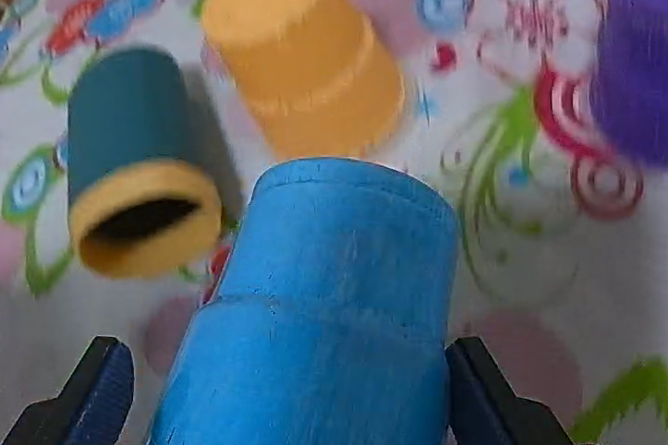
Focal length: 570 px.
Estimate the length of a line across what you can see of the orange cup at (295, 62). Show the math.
Physical span ≈ 5.9 cm
Edges: (240, 96), (369, 18)
Span in the image = √((369 - 240)² + (96 - 18)²) = 151 px
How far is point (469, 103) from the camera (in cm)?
23.5
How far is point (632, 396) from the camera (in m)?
0.155
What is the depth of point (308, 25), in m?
0.188
